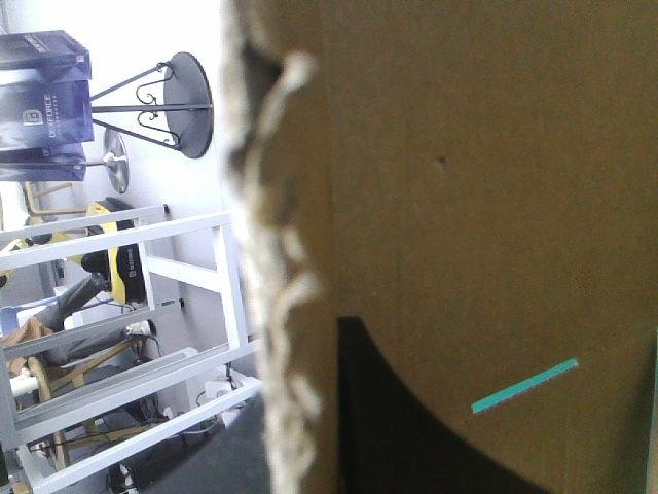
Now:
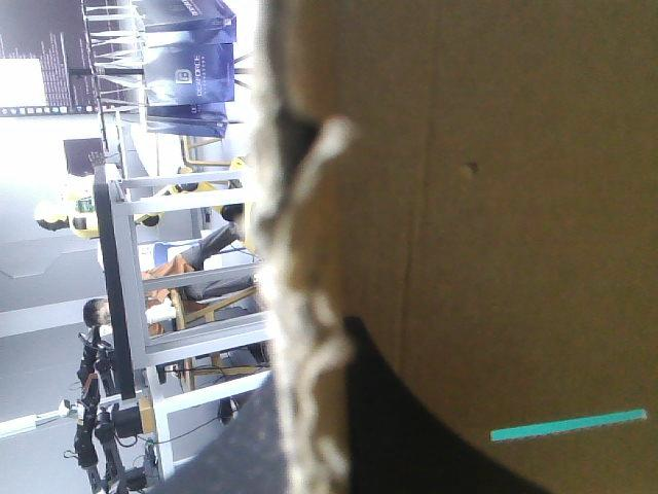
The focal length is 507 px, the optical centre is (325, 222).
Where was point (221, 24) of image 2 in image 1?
[73, 60]
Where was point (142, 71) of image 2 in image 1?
out of view
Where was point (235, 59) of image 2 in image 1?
[92, 96]
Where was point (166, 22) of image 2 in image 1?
[9, 59]
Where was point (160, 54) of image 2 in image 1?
[4, 94]
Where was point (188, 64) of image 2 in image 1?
[38, 104]
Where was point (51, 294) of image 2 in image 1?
out of view
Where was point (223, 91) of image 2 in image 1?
[80, 130]
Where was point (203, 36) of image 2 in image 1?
[53, 74]
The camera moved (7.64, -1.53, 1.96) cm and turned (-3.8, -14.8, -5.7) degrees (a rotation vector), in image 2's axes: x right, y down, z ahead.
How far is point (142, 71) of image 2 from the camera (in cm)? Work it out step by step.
Same point in image 1: out of view, so can't triangulate
Depth by eye: about 280.8 cm
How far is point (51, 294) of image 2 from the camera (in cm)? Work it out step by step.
Same point in image 1: out of view, so can't triangulate
Depth by eye: about 472.2 cm
